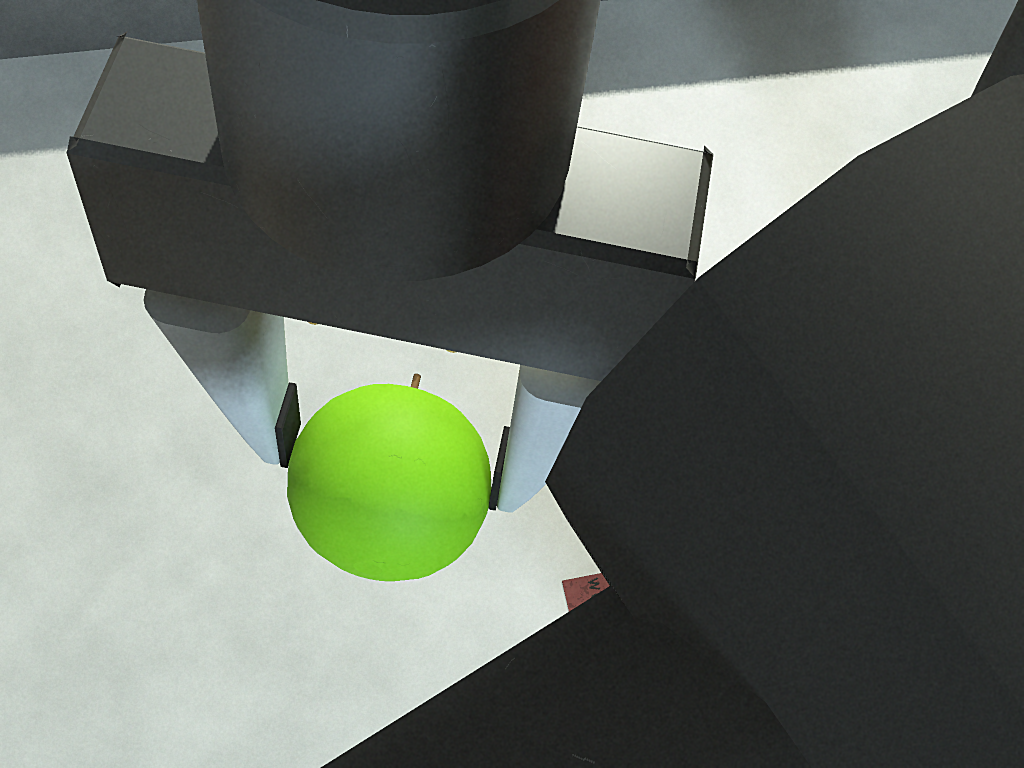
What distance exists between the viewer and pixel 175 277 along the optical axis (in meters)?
0.32

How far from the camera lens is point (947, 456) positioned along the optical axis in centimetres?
15.1

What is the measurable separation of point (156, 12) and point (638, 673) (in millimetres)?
817

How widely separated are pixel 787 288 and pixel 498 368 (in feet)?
2.19

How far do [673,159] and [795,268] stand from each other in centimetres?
13.6

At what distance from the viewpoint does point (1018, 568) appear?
0.15m

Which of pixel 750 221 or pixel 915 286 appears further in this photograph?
pixel 750 221

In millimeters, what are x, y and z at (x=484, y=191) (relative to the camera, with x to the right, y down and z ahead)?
(-5, -35, 250)

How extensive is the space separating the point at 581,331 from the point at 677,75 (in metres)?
0.66

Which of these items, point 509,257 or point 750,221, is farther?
point 750,221

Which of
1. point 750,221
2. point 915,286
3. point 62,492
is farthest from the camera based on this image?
point 750,221

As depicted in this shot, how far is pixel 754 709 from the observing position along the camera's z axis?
0.548 feet

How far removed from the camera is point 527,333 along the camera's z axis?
311mm

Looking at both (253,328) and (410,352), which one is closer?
(253,328)

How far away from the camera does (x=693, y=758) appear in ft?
0.56

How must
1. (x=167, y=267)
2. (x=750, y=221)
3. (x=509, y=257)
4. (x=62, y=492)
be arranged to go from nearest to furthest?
(x=509, y=257) < (x=167, y=267) < (x=62, y=492) < (x=750, y=221)

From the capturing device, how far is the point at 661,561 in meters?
0.18

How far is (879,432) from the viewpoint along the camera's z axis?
15.4 centimetres

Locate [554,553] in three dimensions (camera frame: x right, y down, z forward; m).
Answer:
(0.024, 0.096, 0.776)

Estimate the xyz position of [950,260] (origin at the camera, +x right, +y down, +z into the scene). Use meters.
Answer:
(0.050, -0.014, 0.155)

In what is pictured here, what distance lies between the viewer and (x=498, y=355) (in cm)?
32.1

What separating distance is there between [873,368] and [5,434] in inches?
28.86
